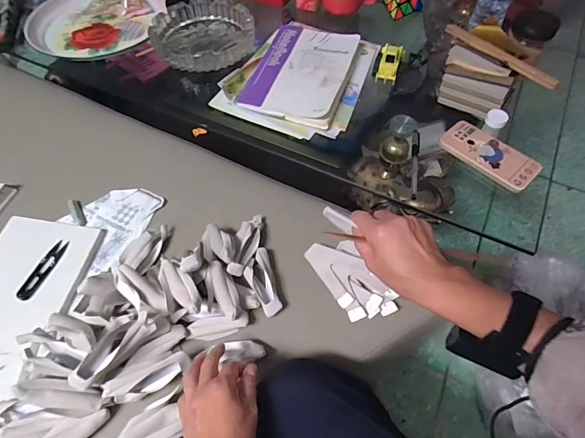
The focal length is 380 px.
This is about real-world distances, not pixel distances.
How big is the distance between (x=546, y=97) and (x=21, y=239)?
1.581 m

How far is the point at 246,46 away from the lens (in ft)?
2.593

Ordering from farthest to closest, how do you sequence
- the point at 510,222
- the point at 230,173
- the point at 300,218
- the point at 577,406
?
1. the point at 510,222
2. the point at 230,173
3. the point at 300,218
4. the point at 577,406

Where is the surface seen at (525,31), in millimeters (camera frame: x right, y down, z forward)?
(435, -349, 716)

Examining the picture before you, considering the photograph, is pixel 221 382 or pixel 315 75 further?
pixel 315 75

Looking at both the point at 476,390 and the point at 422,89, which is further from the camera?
the point at 422,89

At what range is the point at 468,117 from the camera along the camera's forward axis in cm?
73.3

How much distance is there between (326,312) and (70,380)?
33.6 cm

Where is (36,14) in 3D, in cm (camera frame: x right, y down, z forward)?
(-60.3, -48.2, 90.5)

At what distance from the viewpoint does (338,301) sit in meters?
0.566

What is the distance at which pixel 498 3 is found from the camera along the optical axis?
0.830 m

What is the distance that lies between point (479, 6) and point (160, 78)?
0.991 metres

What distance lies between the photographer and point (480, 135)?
0.680m

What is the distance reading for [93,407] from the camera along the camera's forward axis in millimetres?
469

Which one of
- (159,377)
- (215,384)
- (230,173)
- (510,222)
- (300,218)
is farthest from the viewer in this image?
(510,222)

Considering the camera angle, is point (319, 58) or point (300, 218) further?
point (319, 58)

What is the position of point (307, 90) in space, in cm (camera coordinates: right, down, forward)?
(2.7, -24.1, 71.7)

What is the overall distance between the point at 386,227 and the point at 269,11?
1084 mm

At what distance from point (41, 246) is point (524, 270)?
972 mm

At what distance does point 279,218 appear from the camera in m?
0.661

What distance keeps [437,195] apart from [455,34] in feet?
1.000

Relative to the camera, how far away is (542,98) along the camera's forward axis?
4.404 ft

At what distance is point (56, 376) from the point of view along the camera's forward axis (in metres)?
0.470
